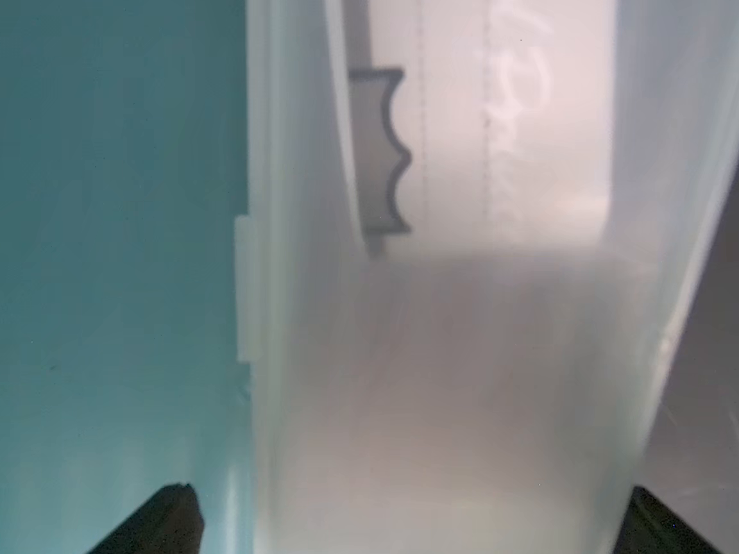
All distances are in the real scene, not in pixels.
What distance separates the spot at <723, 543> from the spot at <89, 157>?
~19.8 centimetres
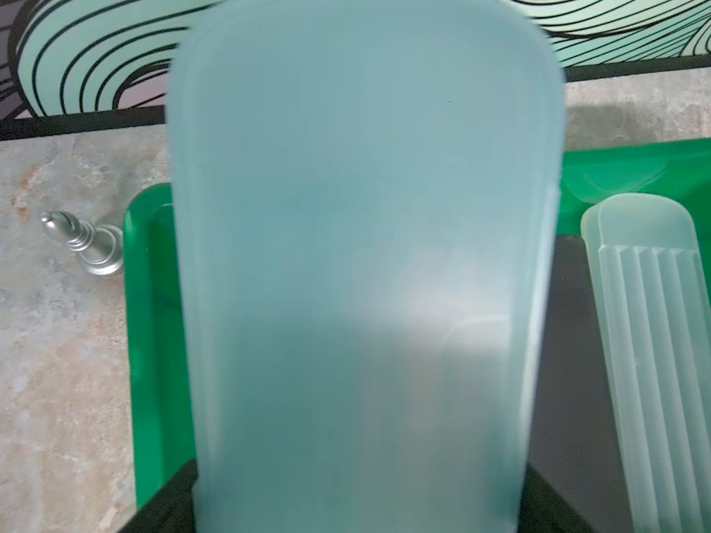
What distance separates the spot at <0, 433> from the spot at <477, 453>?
~24.8 centimetres
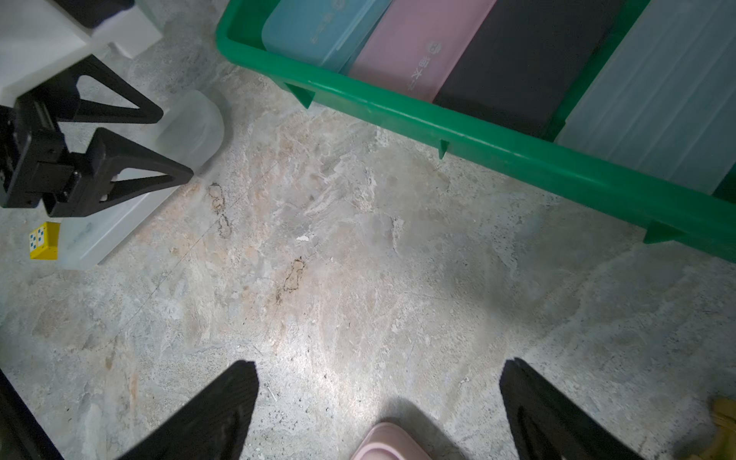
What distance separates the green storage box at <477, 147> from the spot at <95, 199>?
~27.5 centimetres
